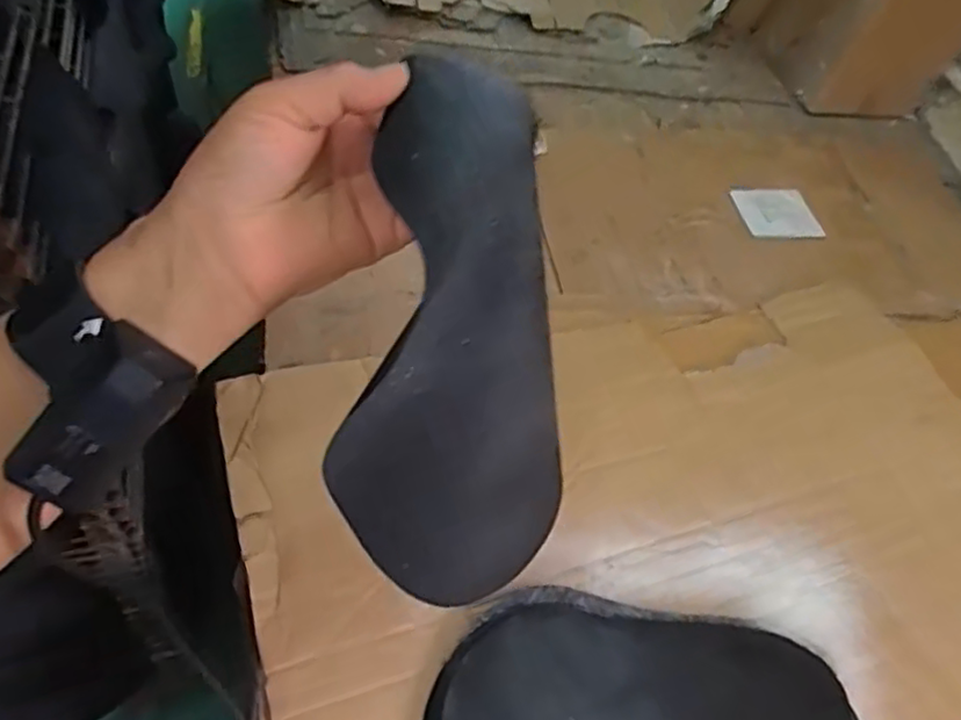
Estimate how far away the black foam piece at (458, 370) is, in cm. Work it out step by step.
Edge pixels: (503, 82), (423, 603)
Real span ≈ 25.6 cm
Span in the image = √((503 - 423)² + (603 - 82)²) = 527 px
Focal length ≈ 720 px
Depth = focal length × real span / span in the image = 720 × 25.6 / 527 = 35.0 cm
